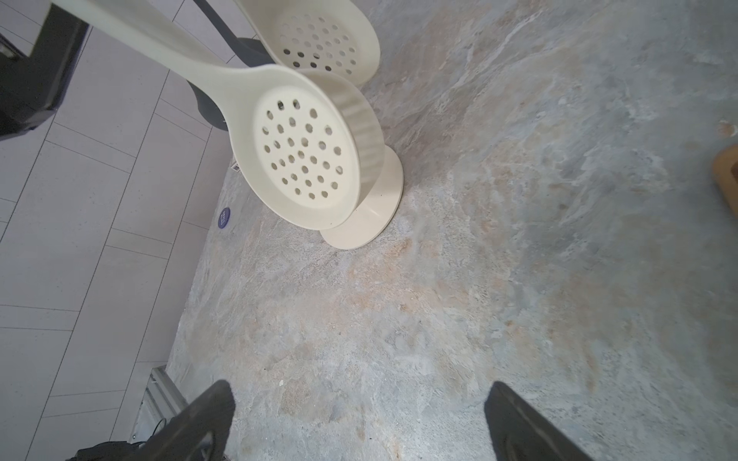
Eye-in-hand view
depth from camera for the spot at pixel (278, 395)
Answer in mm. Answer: Roughly 352 mm.
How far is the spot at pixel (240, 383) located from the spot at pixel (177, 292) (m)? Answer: I'd say 0.421 m.
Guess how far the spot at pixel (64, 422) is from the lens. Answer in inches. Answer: Around 21.5 in.
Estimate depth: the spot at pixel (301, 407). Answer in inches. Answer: 12.6 in, roughly.
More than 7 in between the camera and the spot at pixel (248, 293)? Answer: yep
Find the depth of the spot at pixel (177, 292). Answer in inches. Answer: Around 27.6 in.
